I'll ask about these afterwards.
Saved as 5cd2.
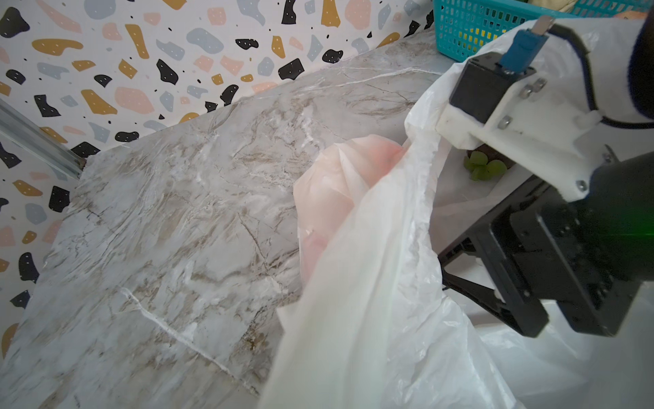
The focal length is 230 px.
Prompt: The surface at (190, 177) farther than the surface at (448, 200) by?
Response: About 119 millimeters.

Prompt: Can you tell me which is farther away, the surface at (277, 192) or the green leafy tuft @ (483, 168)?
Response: The surface at (277, 192).

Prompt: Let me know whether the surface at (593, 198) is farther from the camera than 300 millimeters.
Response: No.

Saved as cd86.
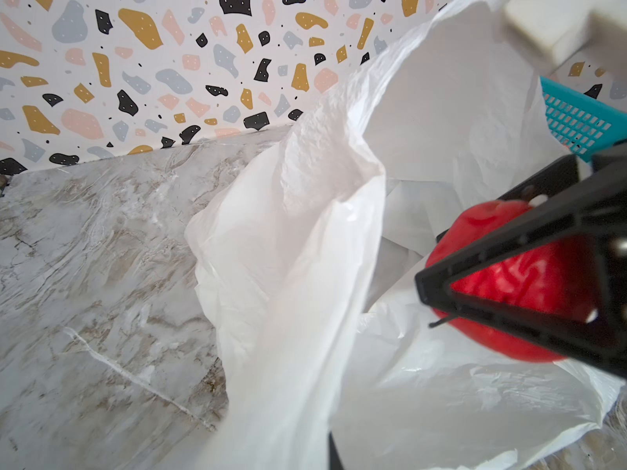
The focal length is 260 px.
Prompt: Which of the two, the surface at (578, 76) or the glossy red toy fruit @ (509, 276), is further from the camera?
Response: The surface at (578, 76).

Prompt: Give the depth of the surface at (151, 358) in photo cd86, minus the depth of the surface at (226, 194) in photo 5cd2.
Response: -62 millimeters.

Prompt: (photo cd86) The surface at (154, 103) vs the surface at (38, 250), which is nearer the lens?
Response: The surface at (38, 250).

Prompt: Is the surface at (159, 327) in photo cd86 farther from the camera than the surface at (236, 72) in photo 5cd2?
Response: No.

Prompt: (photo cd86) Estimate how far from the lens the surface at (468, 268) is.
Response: About 117 millimeters.

